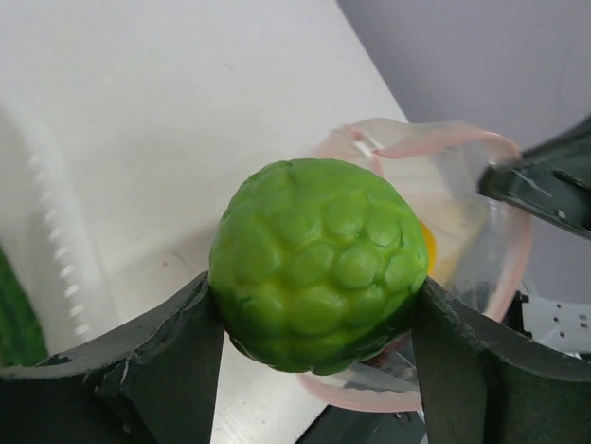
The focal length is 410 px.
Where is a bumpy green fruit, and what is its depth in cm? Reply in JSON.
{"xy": [320, 251], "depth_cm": 11.0}
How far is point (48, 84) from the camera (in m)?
0.400
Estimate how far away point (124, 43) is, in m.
0.461
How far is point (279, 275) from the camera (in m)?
0.110
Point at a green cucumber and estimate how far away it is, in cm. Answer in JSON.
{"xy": [10, 315], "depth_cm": 29.9}
